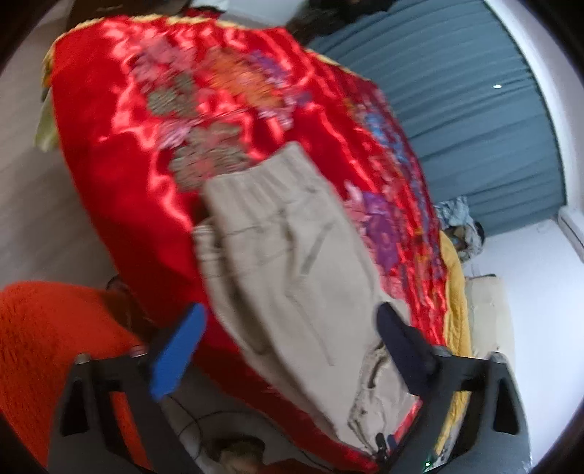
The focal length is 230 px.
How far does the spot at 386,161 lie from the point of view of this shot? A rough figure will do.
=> 53 cm
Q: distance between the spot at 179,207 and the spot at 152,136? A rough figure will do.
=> 6 cm
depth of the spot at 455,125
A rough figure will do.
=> 180 cm
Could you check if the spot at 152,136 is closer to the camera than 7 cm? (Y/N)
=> N
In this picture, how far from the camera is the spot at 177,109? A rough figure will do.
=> 15 cm
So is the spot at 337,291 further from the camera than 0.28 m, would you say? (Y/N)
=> N
